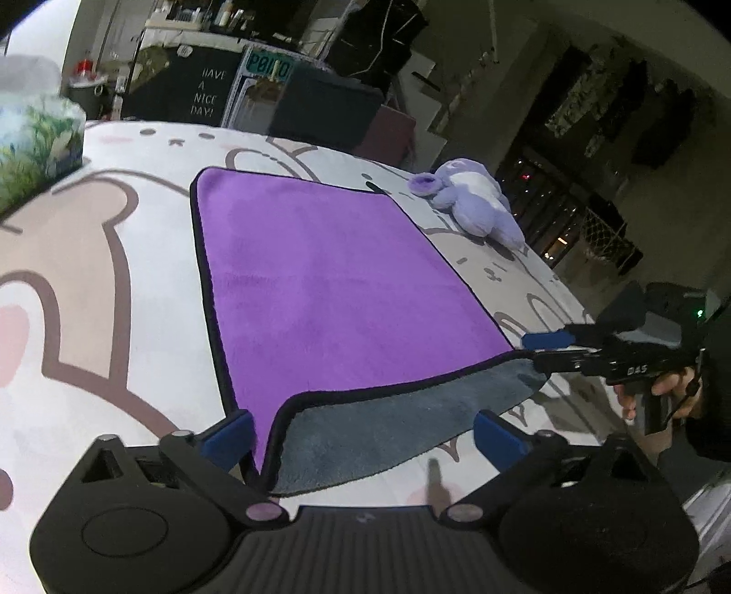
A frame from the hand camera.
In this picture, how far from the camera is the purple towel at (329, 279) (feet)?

That's 0.9 feet.

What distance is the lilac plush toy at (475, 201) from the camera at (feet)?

It's about 1.7 feet away.

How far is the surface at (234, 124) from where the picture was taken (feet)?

The camera is 5.2 feet from the surface at (234, 124).

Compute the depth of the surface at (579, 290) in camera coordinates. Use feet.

I'd say 6.7 feet.

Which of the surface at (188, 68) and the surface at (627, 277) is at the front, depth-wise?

The surface at (188, 68) is closer.

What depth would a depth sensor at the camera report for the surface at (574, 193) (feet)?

Roughly 7.6 feet from the viewpoint.

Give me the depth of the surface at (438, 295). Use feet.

The camera is 1.1 feet from the surface at (438, 295).

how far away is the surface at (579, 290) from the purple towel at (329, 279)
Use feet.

It comes to 7.7 feet.

